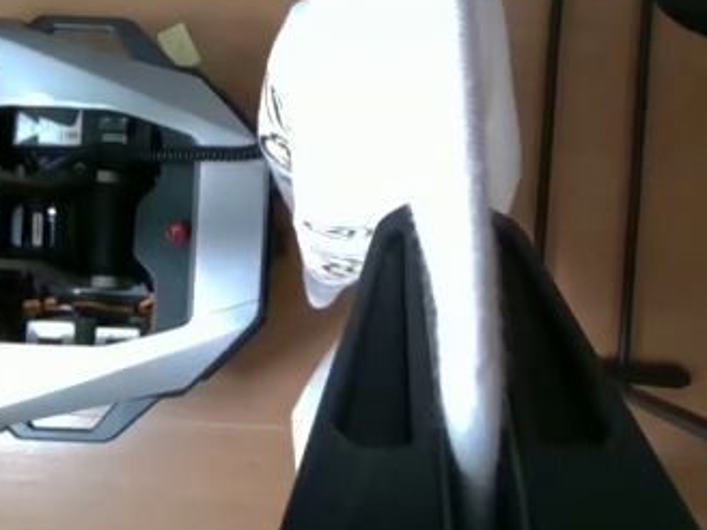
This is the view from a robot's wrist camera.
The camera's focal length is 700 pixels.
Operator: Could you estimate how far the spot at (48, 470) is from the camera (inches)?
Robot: 45.8 inches
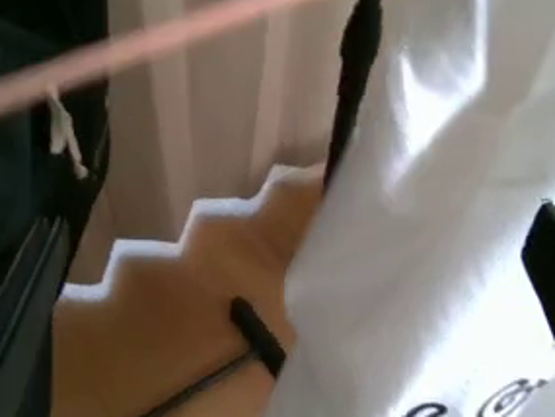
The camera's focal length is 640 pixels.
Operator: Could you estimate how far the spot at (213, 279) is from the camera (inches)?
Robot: 50.0 inches
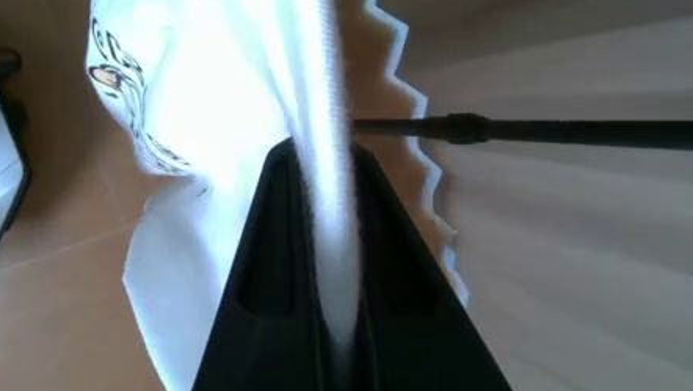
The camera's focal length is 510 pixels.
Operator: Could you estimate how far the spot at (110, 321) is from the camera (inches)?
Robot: 43.5 inches
